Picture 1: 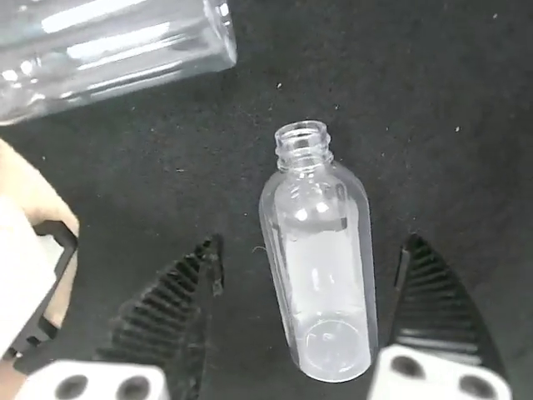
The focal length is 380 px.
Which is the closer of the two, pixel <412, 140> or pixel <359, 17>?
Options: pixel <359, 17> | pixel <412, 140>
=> pixel <359, 17>
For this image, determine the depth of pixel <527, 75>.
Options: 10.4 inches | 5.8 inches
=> 5.8 inches
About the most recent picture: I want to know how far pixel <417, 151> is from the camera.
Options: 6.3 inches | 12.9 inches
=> 6.3 inches
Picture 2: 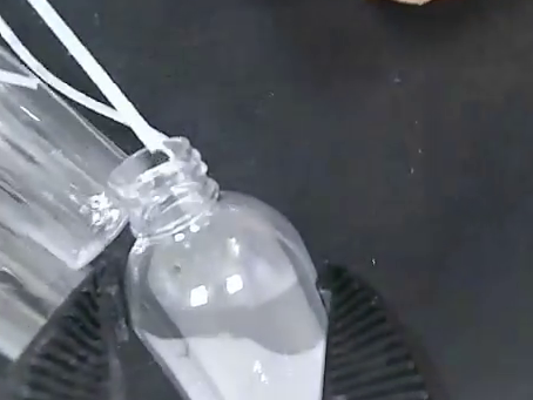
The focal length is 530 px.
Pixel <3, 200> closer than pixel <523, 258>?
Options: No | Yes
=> Yes
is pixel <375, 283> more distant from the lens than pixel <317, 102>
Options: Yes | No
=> Yes
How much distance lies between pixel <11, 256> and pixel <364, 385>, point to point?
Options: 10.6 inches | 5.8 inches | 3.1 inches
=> 5.8 inches
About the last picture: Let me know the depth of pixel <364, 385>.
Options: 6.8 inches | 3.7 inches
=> 3.7 inches
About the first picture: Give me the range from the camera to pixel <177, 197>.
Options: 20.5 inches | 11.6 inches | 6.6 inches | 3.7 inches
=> 6.6 inches
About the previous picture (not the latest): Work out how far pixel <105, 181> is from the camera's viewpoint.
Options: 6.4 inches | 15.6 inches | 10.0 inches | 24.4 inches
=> 6.4 inches
